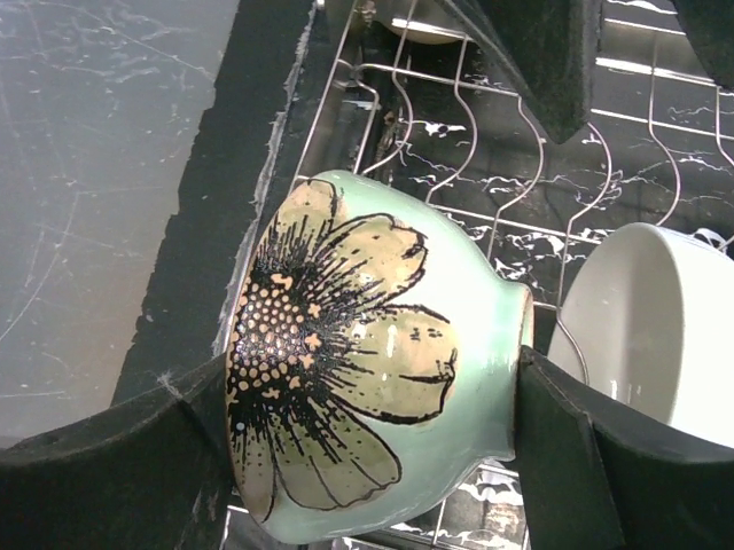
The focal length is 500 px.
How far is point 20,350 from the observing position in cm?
30.4

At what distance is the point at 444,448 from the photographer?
0.381 feet

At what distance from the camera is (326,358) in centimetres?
11.5

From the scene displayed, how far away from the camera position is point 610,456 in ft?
0.199

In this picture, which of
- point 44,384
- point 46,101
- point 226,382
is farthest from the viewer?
point 46,101

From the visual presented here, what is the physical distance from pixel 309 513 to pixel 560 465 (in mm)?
63

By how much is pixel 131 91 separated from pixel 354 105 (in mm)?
157

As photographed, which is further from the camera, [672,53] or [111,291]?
[672,53]

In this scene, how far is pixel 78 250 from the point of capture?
0.323 metres

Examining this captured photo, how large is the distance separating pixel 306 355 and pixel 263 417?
1.7 cm

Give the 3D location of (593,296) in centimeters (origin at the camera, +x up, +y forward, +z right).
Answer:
(-0.9, 21.2, 10.0)

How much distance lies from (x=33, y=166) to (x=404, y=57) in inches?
10.22

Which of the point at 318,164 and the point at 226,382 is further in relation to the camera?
the point at 318,164

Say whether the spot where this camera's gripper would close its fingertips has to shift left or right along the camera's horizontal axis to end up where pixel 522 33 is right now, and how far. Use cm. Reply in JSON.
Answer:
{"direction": "right", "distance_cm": 3.2}

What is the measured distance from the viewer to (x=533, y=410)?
0.320 ft

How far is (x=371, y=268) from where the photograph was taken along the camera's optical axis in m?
0.121

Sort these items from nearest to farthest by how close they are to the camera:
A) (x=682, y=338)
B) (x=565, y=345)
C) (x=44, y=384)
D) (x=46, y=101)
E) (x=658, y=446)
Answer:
(x=658, y=446), (x=682, y=338), (x=565, y=345), (x=44, y=384), (x=46, y=101)

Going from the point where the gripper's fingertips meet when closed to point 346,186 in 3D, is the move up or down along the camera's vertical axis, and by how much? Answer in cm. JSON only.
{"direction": "up", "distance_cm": 4.3}

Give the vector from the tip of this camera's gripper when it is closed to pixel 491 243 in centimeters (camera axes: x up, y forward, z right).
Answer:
(3.9, 15.2, 7.1)

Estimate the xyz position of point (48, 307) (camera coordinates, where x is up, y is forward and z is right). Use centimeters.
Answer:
(-2.0, 31.1, -18.9)

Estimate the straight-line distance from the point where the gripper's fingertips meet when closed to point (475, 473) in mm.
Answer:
152

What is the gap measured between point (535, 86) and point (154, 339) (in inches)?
10.09

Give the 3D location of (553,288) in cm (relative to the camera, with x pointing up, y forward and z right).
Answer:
(-0.8, 29.1, 11.2)

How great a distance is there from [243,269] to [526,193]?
0.184 m

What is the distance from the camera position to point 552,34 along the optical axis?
11.2 cm

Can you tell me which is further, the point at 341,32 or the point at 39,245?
the point at 341,32

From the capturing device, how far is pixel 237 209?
0.322 m
